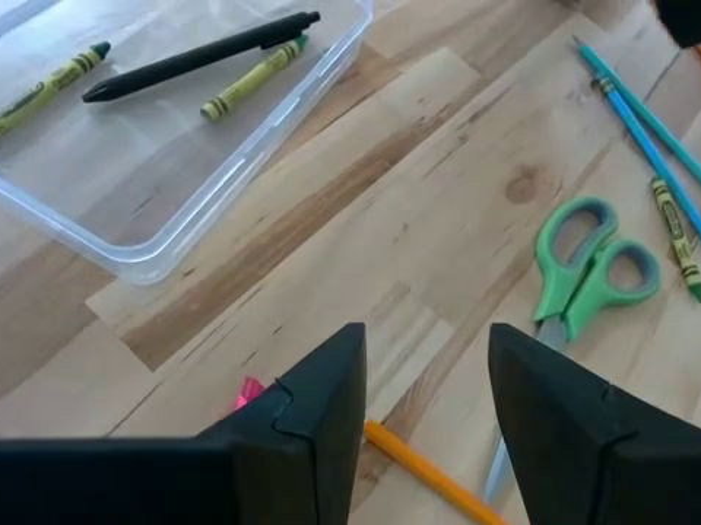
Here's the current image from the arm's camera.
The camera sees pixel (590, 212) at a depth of 0.29 m.
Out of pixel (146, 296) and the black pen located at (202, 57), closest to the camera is pixel (146, 296).
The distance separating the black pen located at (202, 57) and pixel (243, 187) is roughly 0.08 m.
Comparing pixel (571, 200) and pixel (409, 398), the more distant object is pixel (571, 200).
